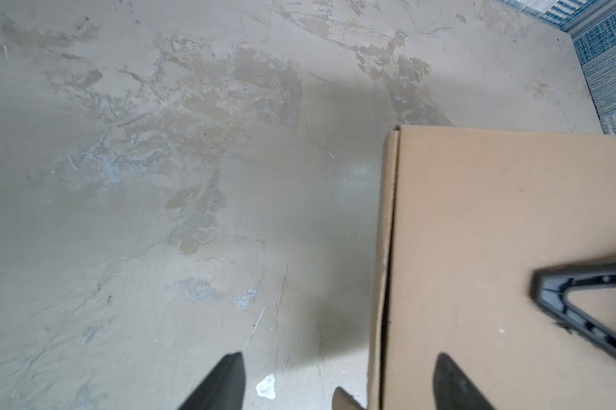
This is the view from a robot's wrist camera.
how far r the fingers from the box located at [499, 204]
around 127 millimetres
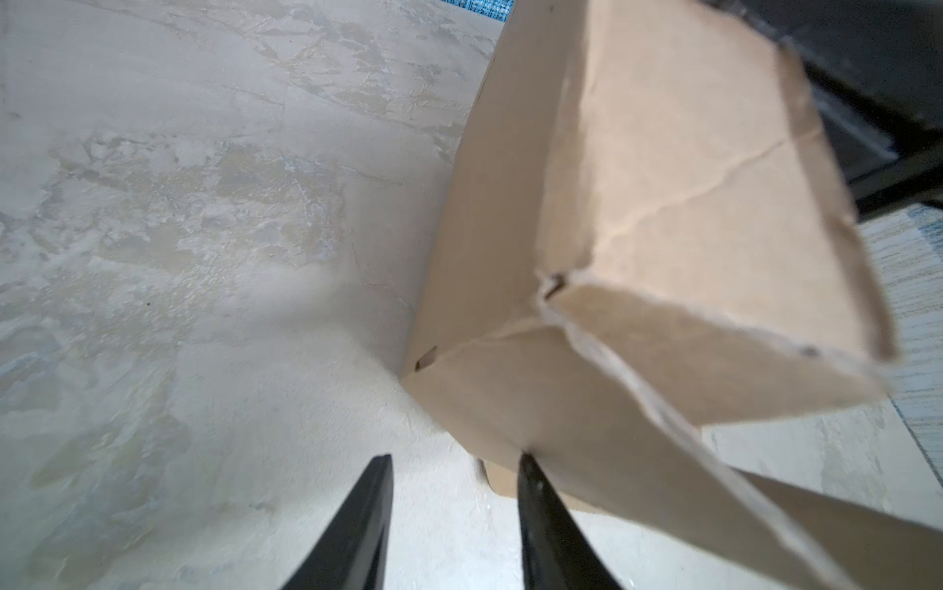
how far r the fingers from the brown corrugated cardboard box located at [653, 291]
around 77 millimetres
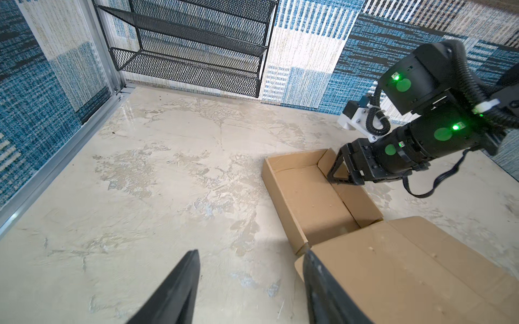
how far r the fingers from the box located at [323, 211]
around 291 millimetres
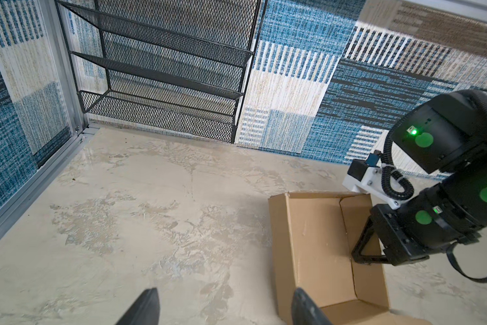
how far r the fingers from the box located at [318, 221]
around 308 millimetres
